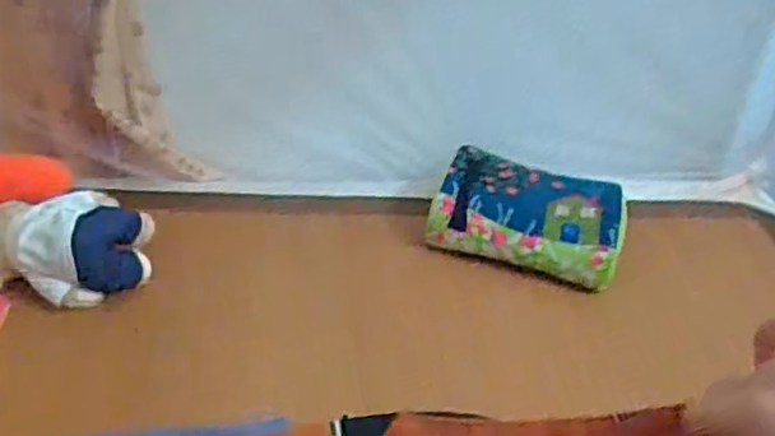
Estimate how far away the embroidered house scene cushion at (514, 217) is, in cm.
148.8
